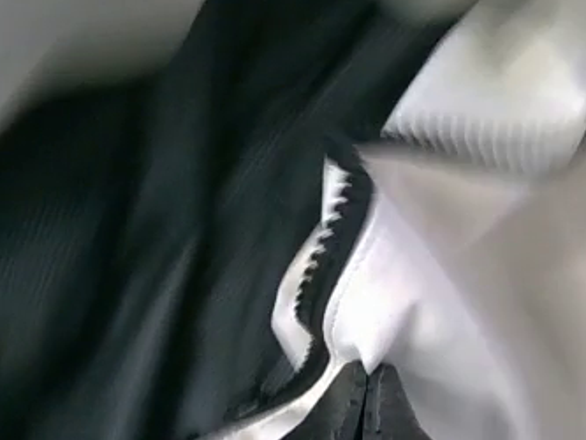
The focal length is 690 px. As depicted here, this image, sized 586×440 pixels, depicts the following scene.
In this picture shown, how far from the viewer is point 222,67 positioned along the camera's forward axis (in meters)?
0.303

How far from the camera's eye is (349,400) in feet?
0.378

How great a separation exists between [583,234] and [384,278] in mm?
101

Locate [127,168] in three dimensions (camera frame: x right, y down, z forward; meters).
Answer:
(-0.068, -0.021, 0.307)

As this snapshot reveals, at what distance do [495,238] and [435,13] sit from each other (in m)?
0.094

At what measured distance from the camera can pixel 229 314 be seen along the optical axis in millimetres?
301

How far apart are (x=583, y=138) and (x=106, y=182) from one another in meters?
0.195

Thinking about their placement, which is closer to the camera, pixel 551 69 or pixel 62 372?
pixel 551 69

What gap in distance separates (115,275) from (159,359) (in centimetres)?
4.1

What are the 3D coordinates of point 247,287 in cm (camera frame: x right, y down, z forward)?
(-1.9, 2.9, 30.0)

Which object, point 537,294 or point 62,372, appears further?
point 62,372

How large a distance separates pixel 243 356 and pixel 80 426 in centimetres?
7.6

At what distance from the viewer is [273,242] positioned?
29.6 cm

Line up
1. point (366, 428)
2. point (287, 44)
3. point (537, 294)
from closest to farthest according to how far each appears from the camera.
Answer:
point (366, 428) → point (537, 294) → point (287, 44)

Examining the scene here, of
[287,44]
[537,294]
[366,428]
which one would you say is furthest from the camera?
[287,44]

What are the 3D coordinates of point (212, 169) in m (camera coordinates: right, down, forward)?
(-0.033, -0.020, 0.302)

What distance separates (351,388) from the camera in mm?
123

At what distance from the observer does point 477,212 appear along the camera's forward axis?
254 mm

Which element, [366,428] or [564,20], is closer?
[366,428]

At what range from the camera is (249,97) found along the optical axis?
30.2cm

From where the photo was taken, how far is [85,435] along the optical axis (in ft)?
0.982

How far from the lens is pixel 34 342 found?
0.310 m

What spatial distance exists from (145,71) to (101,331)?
111 mm
